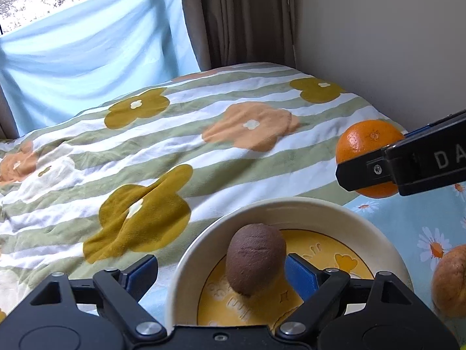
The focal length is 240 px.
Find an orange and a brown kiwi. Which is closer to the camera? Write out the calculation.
Orange: pixel (364, 140), depth: about 13.0 cm
Brown kiwi: pixel (255, 258), depth: about 17.8 cm
Comparison: 13.0 < 17.8
Answer: orange
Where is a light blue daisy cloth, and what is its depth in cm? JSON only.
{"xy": [421, 225], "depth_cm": 21.4}
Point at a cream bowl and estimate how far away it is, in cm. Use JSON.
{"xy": [290, 205], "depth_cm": 21.8}
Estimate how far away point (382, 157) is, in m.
0.096
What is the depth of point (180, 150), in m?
0.642
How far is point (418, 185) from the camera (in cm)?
6.9
